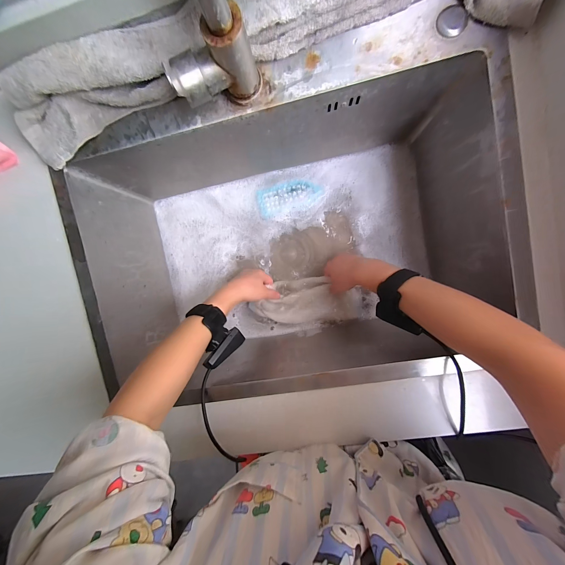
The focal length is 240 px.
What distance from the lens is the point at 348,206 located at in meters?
0.476

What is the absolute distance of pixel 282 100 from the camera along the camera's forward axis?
0.298 metres

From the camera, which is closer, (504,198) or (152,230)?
(504,198)

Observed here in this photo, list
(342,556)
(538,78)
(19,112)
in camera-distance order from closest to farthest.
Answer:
(342,556) < (538,78) < (19,112)

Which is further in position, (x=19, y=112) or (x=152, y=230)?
(x=152, y=230)

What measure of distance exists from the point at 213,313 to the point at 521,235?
0.407 meters

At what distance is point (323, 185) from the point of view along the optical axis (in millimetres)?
473

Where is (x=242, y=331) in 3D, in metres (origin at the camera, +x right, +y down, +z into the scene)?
(-0.087, 0.107, 0.521)

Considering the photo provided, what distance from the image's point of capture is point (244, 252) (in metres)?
0.509

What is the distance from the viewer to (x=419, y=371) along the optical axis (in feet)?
1.029

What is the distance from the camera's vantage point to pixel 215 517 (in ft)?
0.681

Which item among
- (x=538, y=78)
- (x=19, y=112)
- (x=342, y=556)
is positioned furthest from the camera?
(x=19, y=112)

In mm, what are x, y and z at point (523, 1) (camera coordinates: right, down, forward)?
(238, -277, 235)

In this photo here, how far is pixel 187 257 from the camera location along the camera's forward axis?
0.523 metres

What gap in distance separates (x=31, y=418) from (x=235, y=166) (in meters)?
1.684

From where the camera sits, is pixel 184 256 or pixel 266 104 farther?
pixel 184 256

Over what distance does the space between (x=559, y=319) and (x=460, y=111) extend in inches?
11.62

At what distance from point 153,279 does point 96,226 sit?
0.440 ft

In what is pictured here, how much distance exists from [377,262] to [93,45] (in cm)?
44.7

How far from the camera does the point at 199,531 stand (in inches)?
7.60

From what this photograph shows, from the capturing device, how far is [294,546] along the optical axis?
185 mm

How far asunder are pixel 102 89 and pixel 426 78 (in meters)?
0.411

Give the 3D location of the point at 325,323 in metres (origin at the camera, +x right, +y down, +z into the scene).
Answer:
(0.092, 0.086, 0.503)
